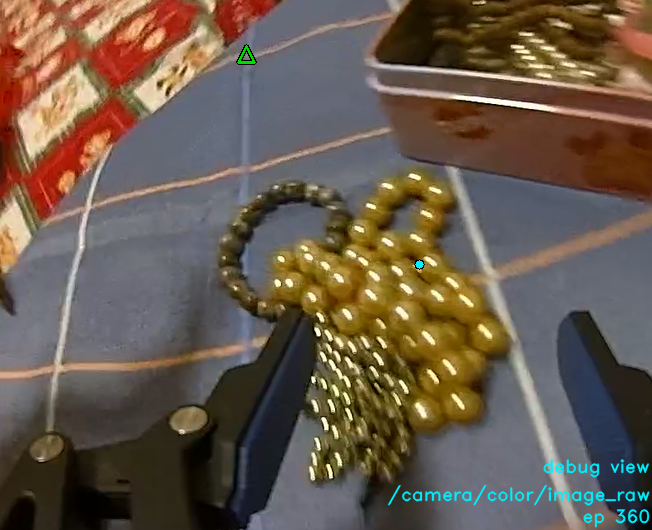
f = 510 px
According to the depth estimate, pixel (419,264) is 17.1 centimeters from the camera.
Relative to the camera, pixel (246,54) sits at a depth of 28.8 centimeters.
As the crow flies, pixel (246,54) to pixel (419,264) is 19.0 centimeters.
